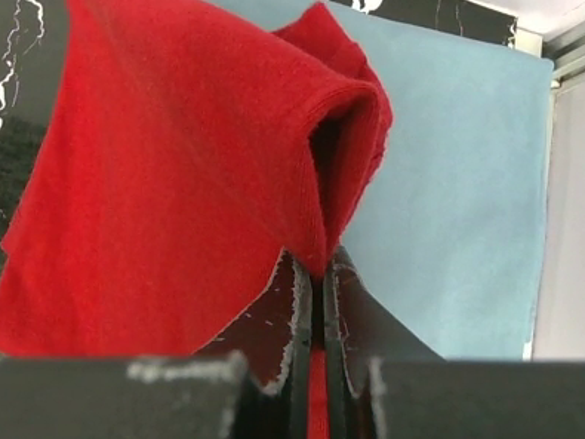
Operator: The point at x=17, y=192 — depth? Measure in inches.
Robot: 13.6 in
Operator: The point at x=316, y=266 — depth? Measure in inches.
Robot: 5.0 in
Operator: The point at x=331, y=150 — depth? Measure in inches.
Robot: 5.4 in
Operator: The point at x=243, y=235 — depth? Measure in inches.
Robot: 6.8 in
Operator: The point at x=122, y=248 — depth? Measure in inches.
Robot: 9.0 in
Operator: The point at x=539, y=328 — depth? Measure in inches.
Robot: 17.2 in
